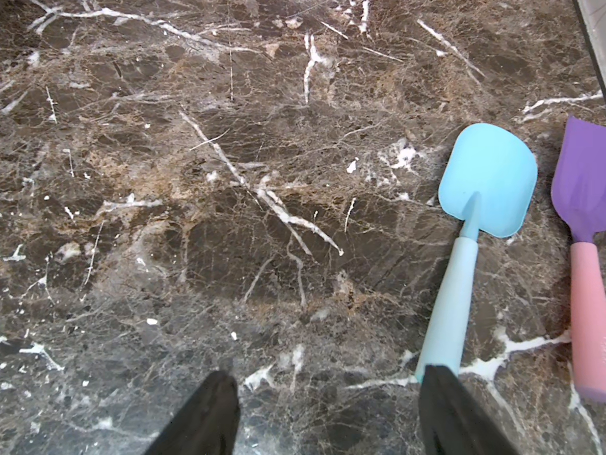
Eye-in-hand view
If the goal is alignment with the pink handle at pixel (595, 324), is the correct sideways move for the gripper right or left?
A) left
B) right
B
Getting the light-blue shovel at pixel (488, 178) to the pink handle at pixel (595, 324) means moving it which way on screen, right or left?
A) left
B) right
B
Does a forward translation of 3in leave the gripper's fingertips short of the point level with the light-blue shovel at pixel (488, 178)?
A) No
B) Yes
B
